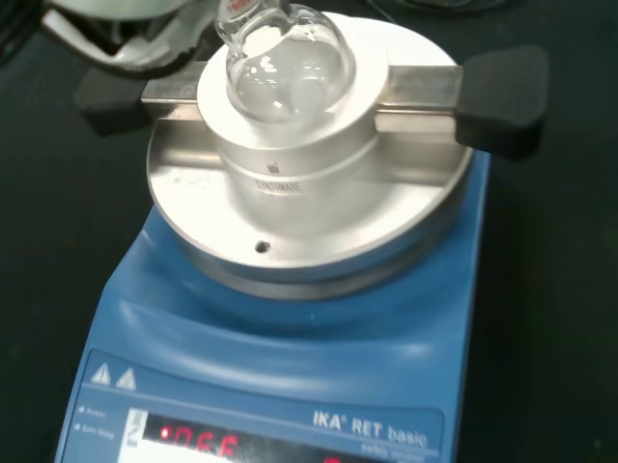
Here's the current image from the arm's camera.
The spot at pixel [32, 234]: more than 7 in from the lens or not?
yes

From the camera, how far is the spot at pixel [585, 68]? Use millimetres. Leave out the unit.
369

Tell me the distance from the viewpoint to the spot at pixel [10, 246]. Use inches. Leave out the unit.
14.7

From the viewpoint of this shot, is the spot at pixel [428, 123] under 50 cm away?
yes

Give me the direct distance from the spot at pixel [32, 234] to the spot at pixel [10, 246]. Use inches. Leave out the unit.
0.6

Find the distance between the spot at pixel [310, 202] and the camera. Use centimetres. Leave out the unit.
23.0

